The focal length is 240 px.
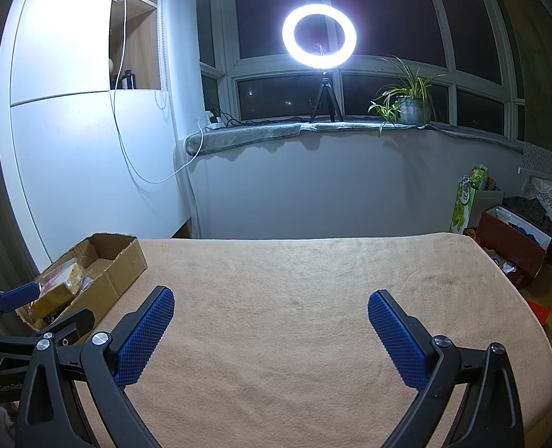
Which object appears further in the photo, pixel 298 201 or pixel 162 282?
pixel 298 201

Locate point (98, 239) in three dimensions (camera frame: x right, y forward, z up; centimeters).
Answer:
(-38.2, 40.2, -3.4)

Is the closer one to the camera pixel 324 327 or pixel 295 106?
pixel 324 327

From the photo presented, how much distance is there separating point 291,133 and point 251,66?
91.7cm

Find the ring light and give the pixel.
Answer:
(319, 35)

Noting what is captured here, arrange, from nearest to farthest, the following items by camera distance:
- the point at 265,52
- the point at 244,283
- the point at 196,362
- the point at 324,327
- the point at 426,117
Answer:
the point at 196,362 → the point at 324,327 → the point at 244,283 → the point at 426,117 → the point at 265,52

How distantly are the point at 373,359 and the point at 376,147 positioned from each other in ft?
2.310

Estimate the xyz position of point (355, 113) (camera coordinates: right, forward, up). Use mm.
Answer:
(518, 1348, 712)

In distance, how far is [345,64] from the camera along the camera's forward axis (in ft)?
3.927

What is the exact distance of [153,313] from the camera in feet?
0.279

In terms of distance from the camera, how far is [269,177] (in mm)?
820

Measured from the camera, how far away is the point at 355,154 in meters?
0.749

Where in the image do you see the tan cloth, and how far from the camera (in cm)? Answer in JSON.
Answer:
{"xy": [287, 287], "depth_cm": 33.4}

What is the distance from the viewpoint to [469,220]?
0.683 metres

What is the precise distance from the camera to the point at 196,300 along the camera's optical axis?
12.45 inches

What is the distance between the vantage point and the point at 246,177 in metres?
0.828

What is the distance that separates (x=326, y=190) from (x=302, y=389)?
27.63 inches

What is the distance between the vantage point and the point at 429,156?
708 mm

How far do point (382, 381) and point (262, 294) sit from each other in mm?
202
